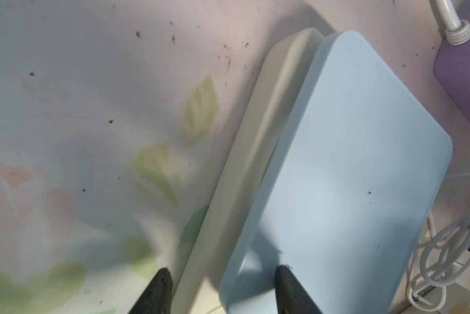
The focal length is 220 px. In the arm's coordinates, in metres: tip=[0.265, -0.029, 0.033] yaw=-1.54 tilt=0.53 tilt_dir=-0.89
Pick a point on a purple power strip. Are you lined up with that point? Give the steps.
Purple power strip: pixel (462, 64)
Where the gripper would land: (222, 270)
Offset right in the picture: about 0.199 m
Offset up in the picture: about 0.095 m
Picture right, in the arm's axes = (cos(yaw), sin(yaw)) = (cos(-1.54), sin(-1.54)) = (0.031, -1.000)
Picture up, in the arm's axes = (-sin(yaw), cos(yaw)) = (1.000, 0.031)
Move = offset right * picture right + offset up * picture up = 0.199 * (0.031, -1.000) + 0.095 * (1.000, 0.031) = (0.101, -0.196) m
New position = tip + move = (0.265, -0.029) + (0.101, -0.196) = (0.366, -0.225) m
Distance to move = sqrt(0.101^2 + (-0.196)^2) = 0.220 m
Lined up (within 0.02 m)? 0.220 >= 0.02, so no
